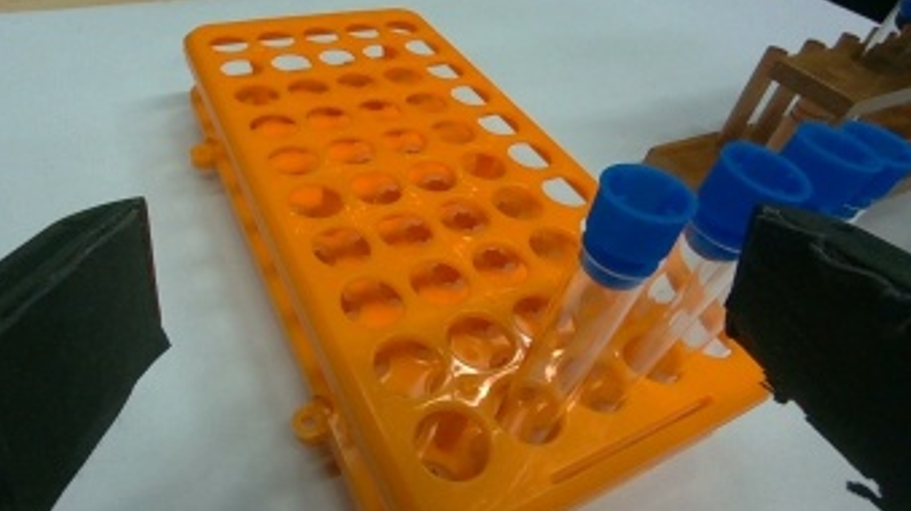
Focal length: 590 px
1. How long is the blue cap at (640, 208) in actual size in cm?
Around 2.2 cm
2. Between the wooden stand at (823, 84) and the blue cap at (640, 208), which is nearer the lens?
The blue cap
